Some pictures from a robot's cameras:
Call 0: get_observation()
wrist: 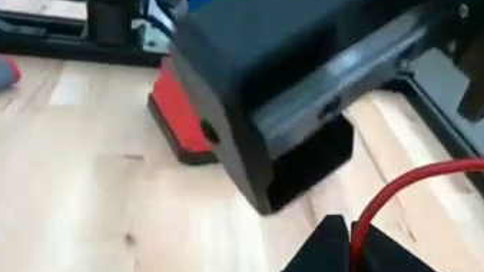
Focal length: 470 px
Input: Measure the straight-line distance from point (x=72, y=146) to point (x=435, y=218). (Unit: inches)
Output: 12.5 inches
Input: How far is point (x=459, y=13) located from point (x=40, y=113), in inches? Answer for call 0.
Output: 16.3 inches
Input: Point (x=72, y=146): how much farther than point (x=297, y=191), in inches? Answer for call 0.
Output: 11.8 inches
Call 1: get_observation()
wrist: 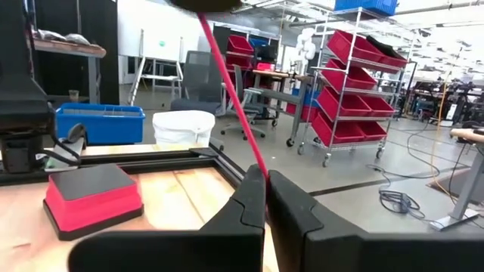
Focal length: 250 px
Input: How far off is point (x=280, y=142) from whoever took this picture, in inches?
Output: 117.4 inches
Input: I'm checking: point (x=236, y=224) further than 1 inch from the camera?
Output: Yep
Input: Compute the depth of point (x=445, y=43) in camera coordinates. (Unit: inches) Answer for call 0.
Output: 3.9 inches
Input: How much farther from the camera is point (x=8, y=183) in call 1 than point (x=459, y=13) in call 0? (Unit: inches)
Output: 10.5 inches
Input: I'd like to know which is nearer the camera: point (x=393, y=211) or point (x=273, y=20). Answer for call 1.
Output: Point (x=393, y=211)
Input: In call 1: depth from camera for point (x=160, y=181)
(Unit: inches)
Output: 16.9 inches
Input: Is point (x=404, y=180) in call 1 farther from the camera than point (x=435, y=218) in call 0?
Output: Yep
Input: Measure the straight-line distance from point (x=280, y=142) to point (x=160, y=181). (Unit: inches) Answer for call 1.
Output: 103.3 inches
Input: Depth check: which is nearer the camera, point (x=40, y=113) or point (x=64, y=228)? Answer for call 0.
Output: Point (x=64, y=228)
